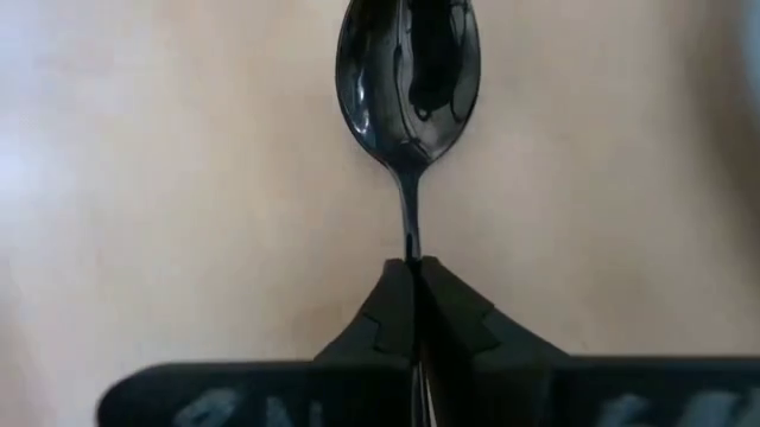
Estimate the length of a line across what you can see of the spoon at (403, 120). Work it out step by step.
True span ≈ 3.2 cm
Edges: (346, 120), (467, 120)
Apparent span = 467 - 346 = 121 px
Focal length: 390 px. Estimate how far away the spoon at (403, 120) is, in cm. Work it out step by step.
Distance = focal length * true span / apparent span = 390 * 3.2 / 121 = 10.3 cm
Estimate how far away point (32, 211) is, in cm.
12.9
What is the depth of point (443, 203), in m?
0.12
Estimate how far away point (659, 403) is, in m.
0.04
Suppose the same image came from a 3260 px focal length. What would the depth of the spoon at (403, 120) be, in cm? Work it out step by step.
Distance = focal length * true span / apparent span = 3260 * 3.2 / 121 = 86.2 cm
